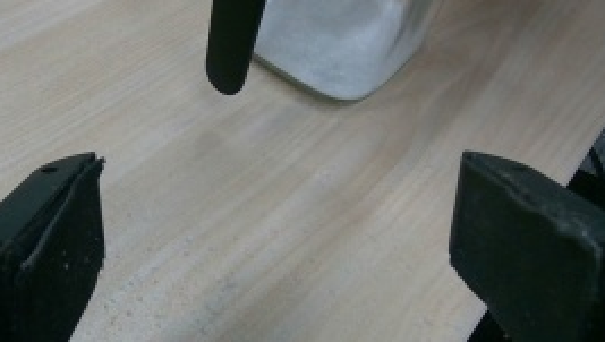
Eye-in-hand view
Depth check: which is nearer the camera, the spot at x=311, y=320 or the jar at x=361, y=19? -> Going with the spot at x=311, y=320.
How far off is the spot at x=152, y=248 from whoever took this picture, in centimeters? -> The spot at x=152, y=248 sits about 14.6 cm away.
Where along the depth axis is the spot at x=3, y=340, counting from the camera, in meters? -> That's 0.061 m.
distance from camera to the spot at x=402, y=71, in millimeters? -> 214 mm, roughly.
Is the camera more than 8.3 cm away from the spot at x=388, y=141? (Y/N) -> Y
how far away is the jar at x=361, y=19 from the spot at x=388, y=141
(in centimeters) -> Looks like 4.7 cm.
